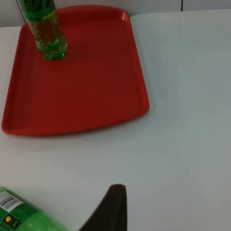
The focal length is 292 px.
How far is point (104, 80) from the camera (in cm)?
57.6
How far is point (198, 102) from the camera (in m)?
0.524
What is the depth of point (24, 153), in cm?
47.9
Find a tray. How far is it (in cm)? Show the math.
Location: (81, 91)
Opposite edges: (9, 82), (138, 57)
Size in pixels = sqrt((138 - 9)**2 + (82 - 57)**2) = 131 px
Actual size ~ 25.7 cm
Depth = focal length * actual size / size in pixels = 292 * 25.7 / 131 = 57.3 cm
